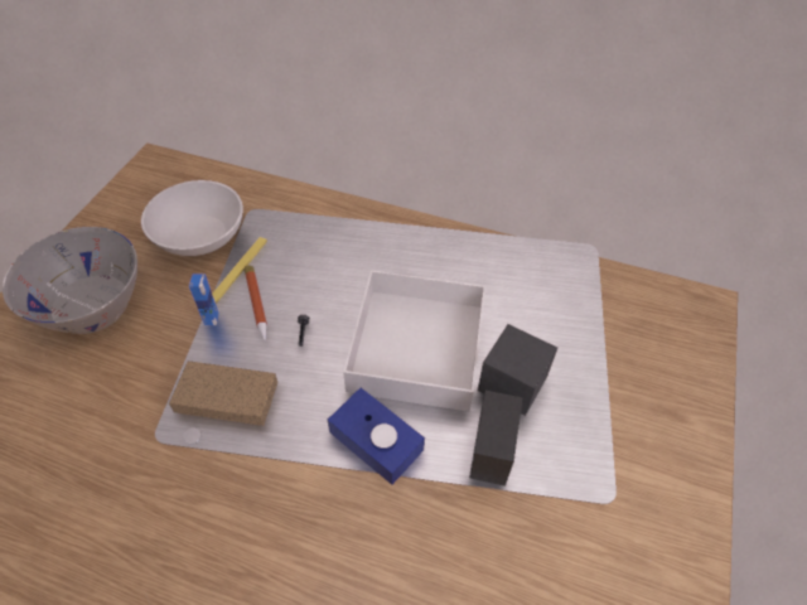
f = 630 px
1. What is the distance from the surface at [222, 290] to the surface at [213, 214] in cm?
13.6 cm
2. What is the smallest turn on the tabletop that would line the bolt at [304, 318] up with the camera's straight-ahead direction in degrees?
1 deg
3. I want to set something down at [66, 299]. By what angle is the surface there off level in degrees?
0 deg
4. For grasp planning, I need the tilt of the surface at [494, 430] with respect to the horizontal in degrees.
0 deg
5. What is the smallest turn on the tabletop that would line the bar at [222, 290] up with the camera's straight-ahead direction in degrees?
23 deg
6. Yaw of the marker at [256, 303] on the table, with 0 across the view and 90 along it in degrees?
72 deg
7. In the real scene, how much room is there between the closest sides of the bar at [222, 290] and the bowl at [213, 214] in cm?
2.6 cm
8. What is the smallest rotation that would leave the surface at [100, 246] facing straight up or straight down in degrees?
65 deg
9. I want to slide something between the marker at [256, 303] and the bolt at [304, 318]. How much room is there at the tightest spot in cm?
3.5 cm
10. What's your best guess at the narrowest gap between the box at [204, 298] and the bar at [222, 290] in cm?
0.7 cm
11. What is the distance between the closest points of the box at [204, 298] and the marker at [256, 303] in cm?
4.0 cm
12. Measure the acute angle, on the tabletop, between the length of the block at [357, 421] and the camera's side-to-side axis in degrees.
41 deg
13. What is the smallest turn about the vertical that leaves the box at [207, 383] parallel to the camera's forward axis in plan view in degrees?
82 deg
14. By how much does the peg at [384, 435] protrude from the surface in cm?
1.0 cm
